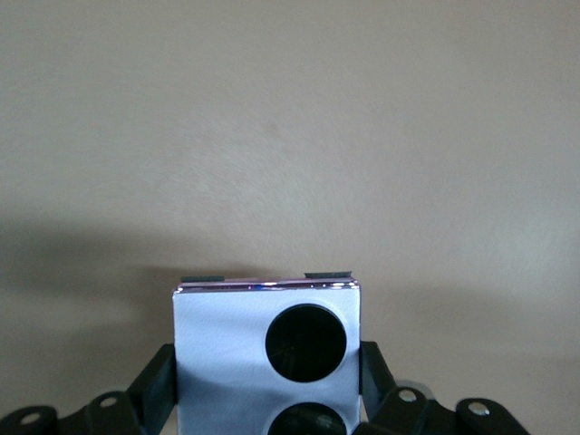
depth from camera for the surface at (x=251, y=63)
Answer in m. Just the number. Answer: 0.211
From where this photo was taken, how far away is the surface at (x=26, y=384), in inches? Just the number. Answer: 7.2
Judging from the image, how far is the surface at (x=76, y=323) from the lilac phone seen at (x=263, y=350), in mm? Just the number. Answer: 116
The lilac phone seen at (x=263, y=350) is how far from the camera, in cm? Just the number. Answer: 14.0
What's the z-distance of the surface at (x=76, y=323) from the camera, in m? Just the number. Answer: 0.188
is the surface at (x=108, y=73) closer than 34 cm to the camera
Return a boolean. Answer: True
